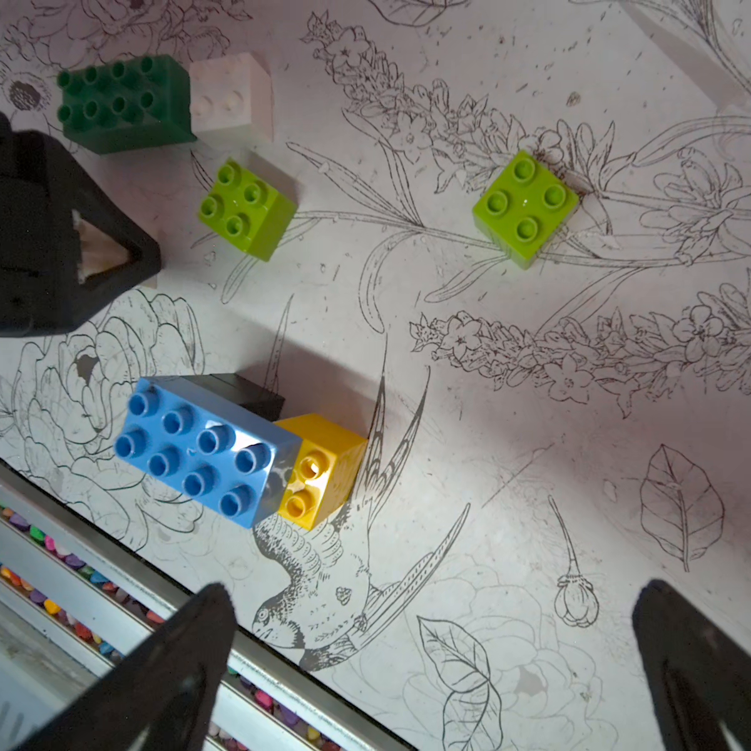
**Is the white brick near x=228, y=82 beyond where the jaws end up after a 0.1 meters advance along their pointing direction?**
yep

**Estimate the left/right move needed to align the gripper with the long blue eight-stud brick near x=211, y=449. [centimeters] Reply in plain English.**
The lateral shift required before the jaws line up with the long blue eight-stud brick near x=211, y=449 is 8.2 centimeters to the left.

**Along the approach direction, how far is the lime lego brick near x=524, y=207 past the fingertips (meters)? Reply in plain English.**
Along the gripper's pointing direction, the lime lego brick near x=524, y=207 lies ahead of the fingertips by 0.122 meters.

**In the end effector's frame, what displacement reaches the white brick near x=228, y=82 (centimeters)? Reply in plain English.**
Using the gripper's own axes, the move from the fingertips to the white brick near x=228, y=82 is 9.9 centimeters to the left, 11.1 centimeters up and 17.2 centimeters forward.

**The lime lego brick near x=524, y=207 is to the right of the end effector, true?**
yep

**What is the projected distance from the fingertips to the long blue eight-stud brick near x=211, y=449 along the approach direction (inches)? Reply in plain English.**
The axial distance from the jaws to the long blue eight-stud brick near x=211, y=449 is 2.5 inches.

